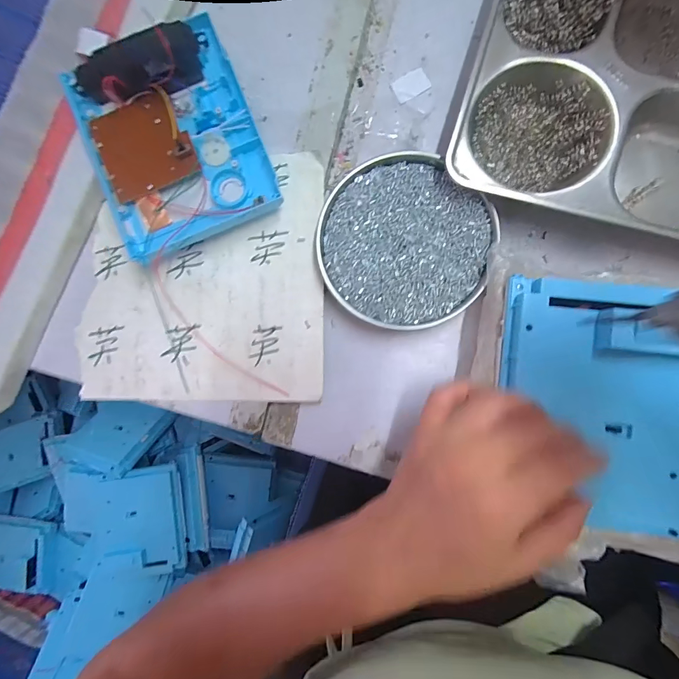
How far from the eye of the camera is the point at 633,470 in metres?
0.238

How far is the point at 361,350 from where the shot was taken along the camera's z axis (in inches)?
12.37

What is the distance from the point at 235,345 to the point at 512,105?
0.288 meters

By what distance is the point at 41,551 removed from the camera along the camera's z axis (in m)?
0.697

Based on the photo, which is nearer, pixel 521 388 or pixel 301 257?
pixel 521 388

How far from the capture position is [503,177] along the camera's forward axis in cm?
28.7

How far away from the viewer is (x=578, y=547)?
25.9cm

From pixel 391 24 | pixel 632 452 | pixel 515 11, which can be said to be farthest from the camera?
pixel 391 24

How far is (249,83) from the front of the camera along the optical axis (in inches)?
12.79

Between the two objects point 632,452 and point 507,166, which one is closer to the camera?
point 632,452

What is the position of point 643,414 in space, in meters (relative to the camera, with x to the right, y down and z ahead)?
(0.191, 0.047, 0.234)

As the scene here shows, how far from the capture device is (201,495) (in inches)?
24.26

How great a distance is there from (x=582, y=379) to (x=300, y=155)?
0.275 m

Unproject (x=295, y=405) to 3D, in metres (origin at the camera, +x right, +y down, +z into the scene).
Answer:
(-0.038, 0.056, 0.317)

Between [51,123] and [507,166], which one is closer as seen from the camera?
[507,166]

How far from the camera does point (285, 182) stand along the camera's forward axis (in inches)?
12.38

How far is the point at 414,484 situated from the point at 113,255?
1.048 ft

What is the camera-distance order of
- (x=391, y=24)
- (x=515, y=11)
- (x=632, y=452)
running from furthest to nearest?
(x=391, y=24), (x=515, y=11), (x=632, y=452)

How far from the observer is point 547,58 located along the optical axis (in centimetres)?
26.8

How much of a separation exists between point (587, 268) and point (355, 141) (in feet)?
0.712

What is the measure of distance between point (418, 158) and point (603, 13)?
15.7 cm

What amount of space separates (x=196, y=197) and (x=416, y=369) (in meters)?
0.230

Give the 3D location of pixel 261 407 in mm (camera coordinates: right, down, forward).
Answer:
(-66, 58, 316)
